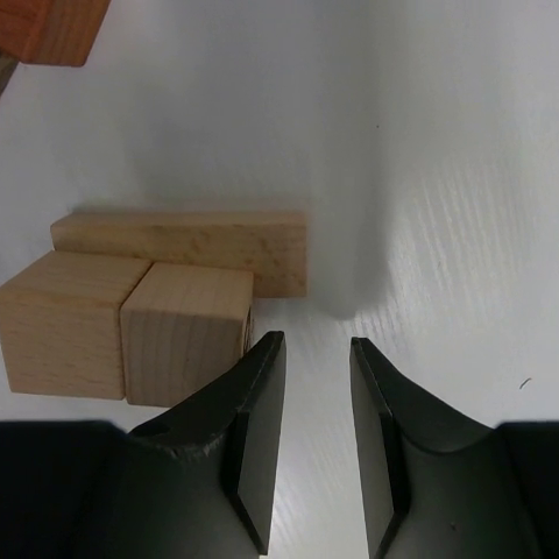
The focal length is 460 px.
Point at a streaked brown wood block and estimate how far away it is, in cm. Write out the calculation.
Pixel: (188, 313)
Edges: (121, 332), (246, 340)
Apparent size = √((246 - 121)² + (340 - 332)²) = 125 px
True size ≈ 3.1 cm
Distance from the camera = focal length × true size / apparent size = 460 × 3.1 / 125 = 11.4 cm
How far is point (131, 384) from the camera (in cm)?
12.0
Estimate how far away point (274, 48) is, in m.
0.128
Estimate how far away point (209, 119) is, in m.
0.134
